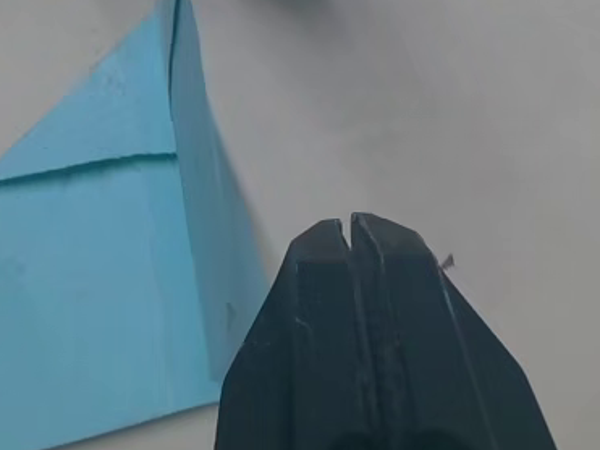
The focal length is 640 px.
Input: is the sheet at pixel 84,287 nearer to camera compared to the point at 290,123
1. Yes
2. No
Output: 1
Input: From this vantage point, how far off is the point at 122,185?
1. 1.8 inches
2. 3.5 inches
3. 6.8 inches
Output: 3
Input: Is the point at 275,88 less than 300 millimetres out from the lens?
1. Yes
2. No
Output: 1
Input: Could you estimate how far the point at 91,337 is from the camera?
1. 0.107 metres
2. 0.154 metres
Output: 2
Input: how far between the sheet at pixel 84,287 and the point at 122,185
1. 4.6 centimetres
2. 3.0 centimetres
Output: 2
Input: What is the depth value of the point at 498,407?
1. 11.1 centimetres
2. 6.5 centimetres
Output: 2
